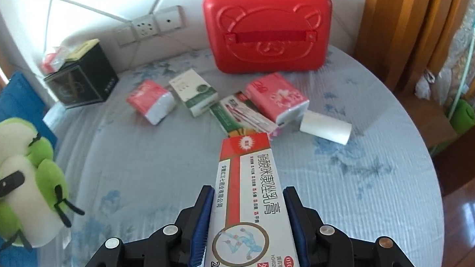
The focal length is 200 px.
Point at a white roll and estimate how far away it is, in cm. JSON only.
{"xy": [325, 127], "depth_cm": 36.6}
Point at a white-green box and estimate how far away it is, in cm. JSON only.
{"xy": [194, 91], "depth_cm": 45.5}
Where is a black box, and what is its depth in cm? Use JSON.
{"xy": [82, 78], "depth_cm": 44.4}
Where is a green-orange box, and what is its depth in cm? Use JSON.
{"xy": [243, 118], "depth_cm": 39.9}
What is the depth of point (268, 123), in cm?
38.1
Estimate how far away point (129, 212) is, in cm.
33.9
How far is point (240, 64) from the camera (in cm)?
47.1
